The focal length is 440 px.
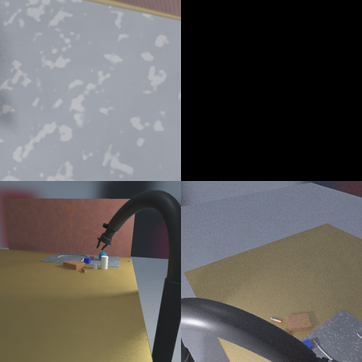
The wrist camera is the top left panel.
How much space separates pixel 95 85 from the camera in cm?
23.0

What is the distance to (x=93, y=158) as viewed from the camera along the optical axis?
21.6cm

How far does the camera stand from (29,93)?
0.238 metres

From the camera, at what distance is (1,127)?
0.768 feet

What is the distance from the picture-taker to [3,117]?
236 mm

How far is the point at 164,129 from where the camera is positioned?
0.700 feet

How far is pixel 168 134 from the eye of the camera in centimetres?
21.2

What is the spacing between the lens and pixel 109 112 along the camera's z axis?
0.731 feet
